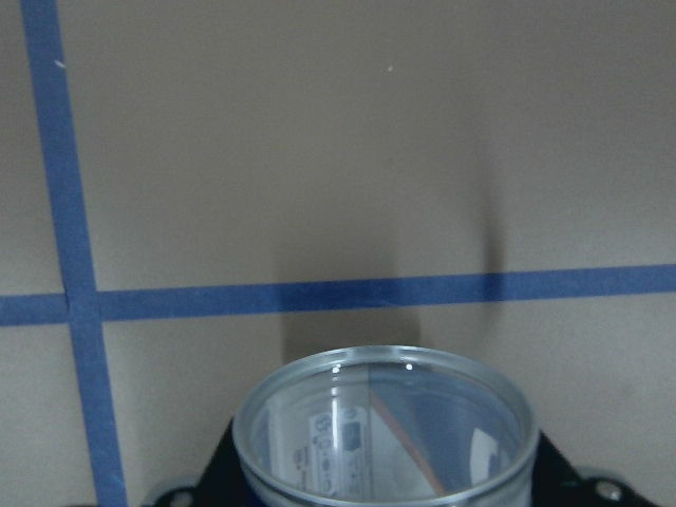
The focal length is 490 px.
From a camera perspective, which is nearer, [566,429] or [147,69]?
[147,69]

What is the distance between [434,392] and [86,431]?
11.4cm

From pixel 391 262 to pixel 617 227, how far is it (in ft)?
0.245

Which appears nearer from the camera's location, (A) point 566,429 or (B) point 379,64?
(B) point 379,64

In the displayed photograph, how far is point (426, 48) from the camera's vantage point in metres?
0.146

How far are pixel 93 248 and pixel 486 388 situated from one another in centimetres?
13.3

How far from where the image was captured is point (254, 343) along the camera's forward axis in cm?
15.7

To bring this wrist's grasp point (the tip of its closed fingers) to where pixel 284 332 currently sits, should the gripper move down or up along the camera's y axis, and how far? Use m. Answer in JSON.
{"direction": "up", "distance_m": 0.033}

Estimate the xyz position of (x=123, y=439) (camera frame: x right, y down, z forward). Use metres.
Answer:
(-0.070, 0.060, 0.160)

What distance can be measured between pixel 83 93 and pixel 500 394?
0.522ft

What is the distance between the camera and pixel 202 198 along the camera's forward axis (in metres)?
0.148

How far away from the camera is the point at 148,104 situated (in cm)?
14.3

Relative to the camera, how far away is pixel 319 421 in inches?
6.14

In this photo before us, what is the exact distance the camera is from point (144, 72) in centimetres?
14.1

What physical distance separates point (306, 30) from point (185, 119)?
44 mm

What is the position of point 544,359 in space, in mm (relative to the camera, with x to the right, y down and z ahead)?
(69, 35, 165)

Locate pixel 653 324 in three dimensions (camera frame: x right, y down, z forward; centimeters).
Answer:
(10.6, 2.4, 16.6)

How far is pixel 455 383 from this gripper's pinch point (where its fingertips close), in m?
0.030

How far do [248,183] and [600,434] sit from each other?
0.484ft

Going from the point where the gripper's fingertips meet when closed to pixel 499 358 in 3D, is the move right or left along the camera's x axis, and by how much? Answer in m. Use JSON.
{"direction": "right", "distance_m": 0.041}

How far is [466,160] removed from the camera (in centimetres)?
15.2

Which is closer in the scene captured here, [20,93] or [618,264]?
[20,93]

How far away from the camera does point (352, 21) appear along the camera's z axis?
0.469ft

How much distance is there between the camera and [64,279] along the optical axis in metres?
0.150

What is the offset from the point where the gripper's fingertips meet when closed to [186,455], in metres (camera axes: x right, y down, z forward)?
(-0.063, 0.008, 0.002)
